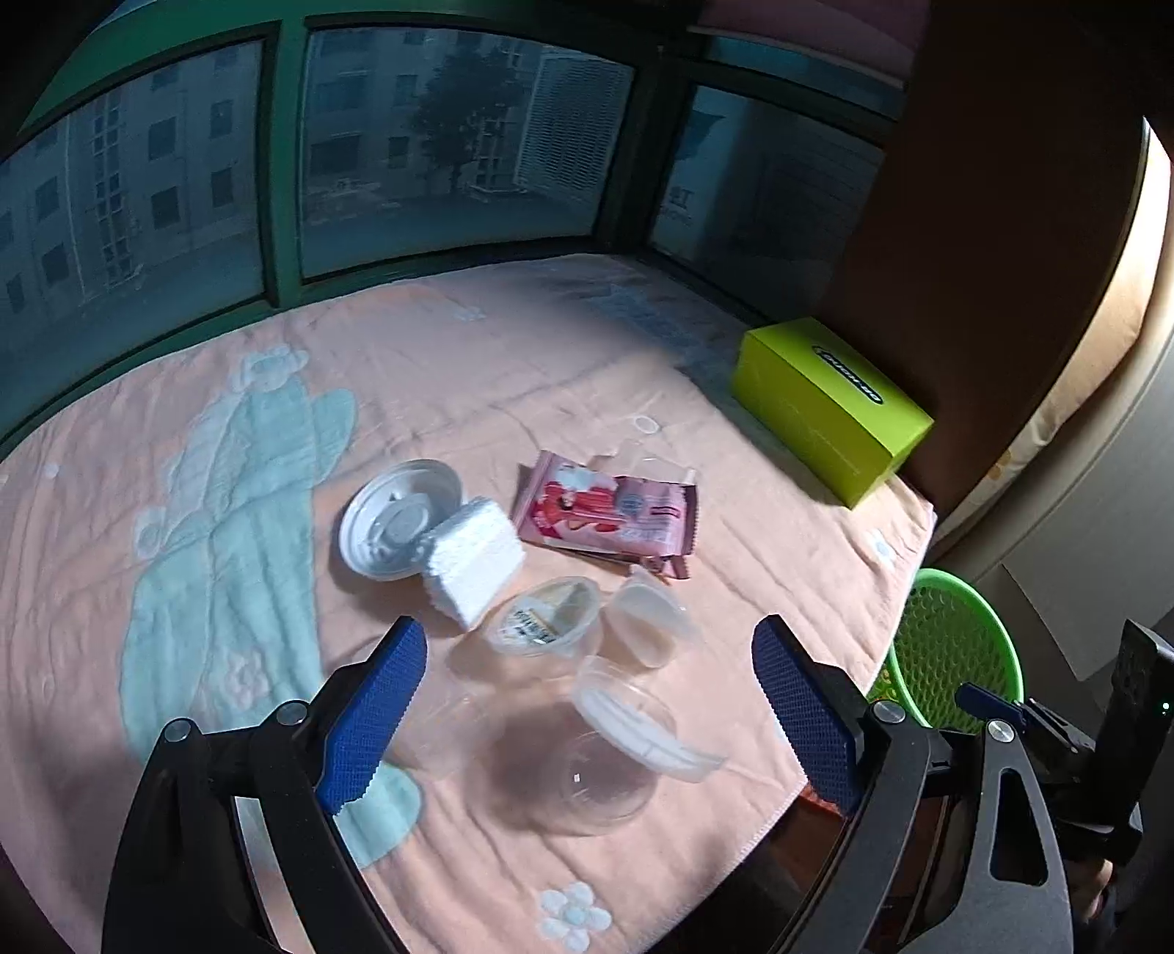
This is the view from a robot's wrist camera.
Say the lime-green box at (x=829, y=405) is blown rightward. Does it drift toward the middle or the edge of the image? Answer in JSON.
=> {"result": "the edge"}
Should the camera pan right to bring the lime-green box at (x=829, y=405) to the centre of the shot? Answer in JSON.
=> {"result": "yes"}
